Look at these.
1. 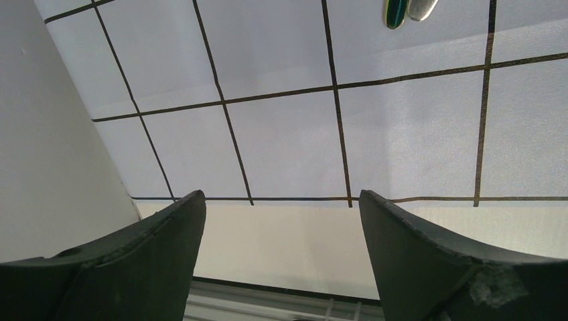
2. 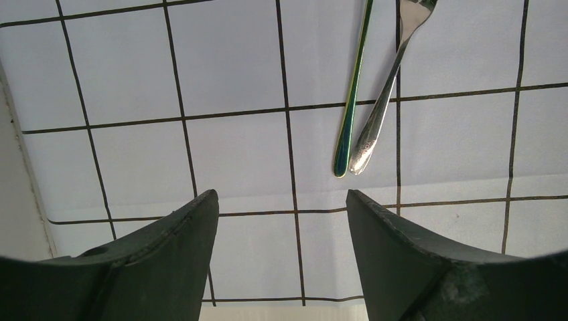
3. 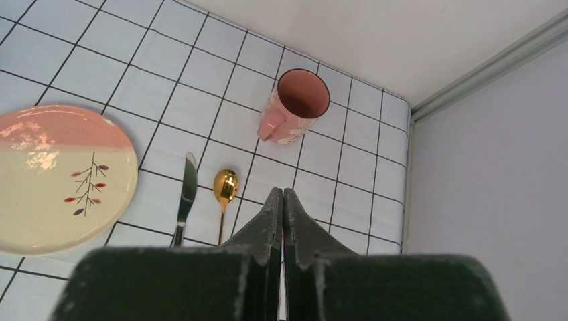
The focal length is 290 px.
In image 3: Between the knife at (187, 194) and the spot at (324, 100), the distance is 26.0cm.
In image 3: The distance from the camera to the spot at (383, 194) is 57.3cm.
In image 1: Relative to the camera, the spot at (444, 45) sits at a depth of 15.4cm.
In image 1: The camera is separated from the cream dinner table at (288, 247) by 25.9cm.
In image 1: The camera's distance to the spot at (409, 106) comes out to 17.3cm.
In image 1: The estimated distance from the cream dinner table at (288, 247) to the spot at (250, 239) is 3.8cm.
